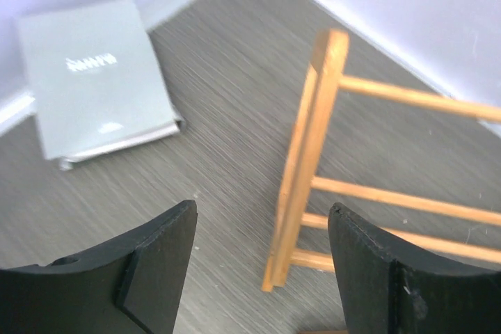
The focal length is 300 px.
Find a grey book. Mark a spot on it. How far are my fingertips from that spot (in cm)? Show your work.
Where the fingertips would meet: pixel (260, 207), depth ≈ 14.9 cm
Grey book: pixel (106, 111), depth ≈ 37.3 cm
Forward = object depth - fingertip depth = 37.3 - 14.9 = 22.4 cm
Right of the fingertips ≈ -19.6 cm
Down from the fingertips ≈ -9.2 cm
Straight-line distance = √(forward² + right² + down²) = √(22.4² + (-19.6)² + (-9.2)²) = 31.2 cm
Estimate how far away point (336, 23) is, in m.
0.496
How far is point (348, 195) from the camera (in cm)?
39.9
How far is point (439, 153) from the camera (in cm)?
43.1
